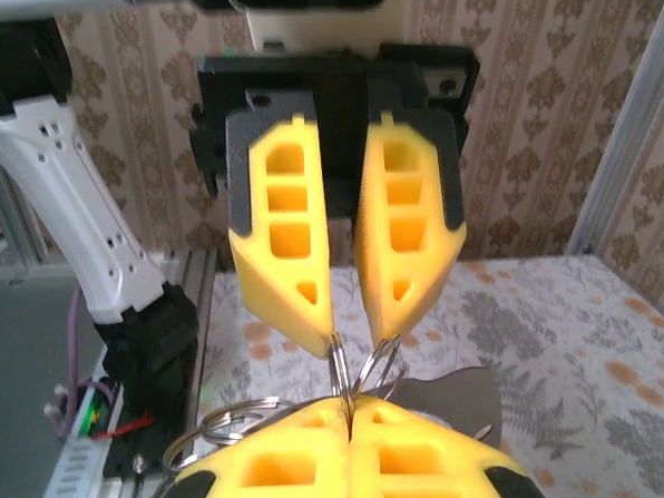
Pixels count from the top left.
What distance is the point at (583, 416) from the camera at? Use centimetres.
50.7 centimetres

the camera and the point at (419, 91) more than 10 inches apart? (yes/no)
no

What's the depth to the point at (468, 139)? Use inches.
29.0 inches

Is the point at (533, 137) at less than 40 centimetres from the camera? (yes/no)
no

